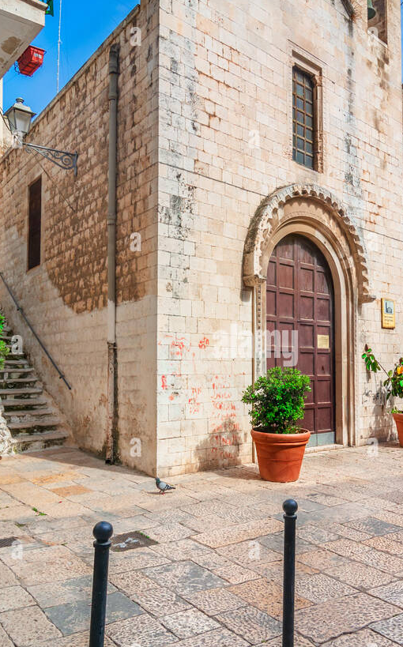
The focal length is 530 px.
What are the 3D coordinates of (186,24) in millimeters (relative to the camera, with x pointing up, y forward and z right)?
(3982, 7666, -157)

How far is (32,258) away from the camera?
39.7 feet

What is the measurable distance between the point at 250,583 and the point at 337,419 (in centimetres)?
629

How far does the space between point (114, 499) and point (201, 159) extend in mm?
4648

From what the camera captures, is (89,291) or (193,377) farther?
(89,291)

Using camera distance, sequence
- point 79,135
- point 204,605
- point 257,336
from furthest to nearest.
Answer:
1. point 79,135
2. point 257,336
3. point 204,605

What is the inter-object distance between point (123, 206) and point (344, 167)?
4.34 m

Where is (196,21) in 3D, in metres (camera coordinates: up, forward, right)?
(4.09, 7.79, -0.03)

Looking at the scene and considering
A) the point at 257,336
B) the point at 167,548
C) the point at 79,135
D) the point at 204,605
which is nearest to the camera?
the point at 204,605

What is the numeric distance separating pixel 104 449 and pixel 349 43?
8.61 meters

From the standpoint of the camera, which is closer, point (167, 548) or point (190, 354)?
point (167, 548)

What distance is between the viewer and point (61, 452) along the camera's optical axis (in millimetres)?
8658

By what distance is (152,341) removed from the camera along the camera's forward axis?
6.91 meters

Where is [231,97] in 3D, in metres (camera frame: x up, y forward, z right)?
(3.25, 8.08, 0.48)

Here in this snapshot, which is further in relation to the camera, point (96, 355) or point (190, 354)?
point (96, 355)

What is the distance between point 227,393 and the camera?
7.38 meters

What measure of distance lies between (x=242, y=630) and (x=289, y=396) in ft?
12.5

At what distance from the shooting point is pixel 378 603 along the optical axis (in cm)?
306

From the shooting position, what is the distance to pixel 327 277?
954cm

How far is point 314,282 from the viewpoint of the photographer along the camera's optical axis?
30.2ft

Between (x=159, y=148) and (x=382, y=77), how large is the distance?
6.39 m

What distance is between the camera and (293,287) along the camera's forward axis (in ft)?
29.1

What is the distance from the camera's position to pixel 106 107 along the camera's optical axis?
28.4ft
